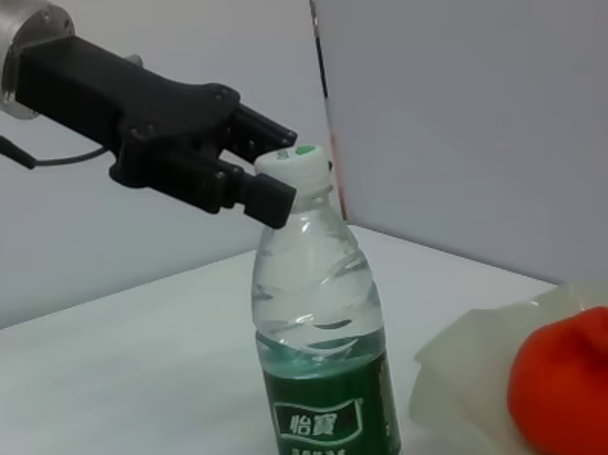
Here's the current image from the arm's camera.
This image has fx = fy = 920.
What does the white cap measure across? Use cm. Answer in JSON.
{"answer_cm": 1.9}

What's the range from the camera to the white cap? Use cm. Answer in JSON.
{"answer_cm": 39.2}

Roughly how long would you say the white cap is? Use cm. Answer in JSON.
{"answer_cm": 2.6}

